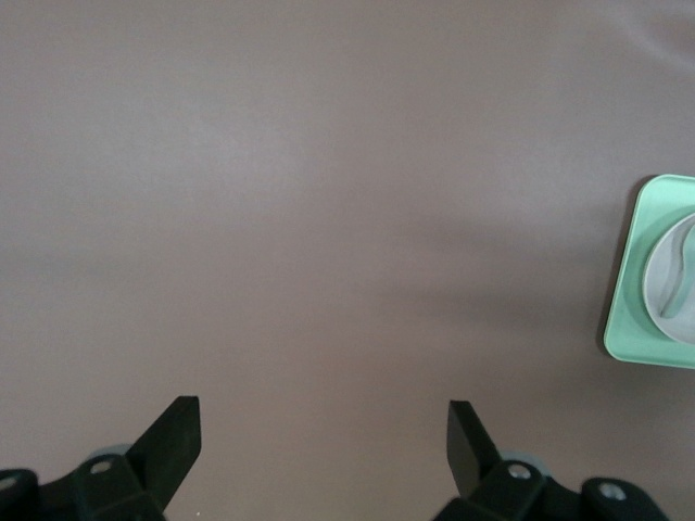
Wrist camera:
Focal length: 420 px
From the camera, how far is pixel (193, 88) in centimetres? Reply in plain English.
Answer: It's roughly 54.4 cm from the lens.
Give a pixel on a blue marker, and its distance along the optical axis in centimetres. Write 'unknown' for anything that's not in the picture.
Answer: unknown
Does the tray fall at a range of less than 40 cm from the camera? Write 'unknown' for anything that's not in the picture.
Answer: No
What's nearer the camera in this picture, pixel (585, 486) or pixel (200, 47)? Reply in plain English.
Answer: It's pixel (585, 486).
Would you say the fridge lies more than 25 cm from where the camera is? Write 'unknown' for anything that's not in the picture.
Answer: unknown
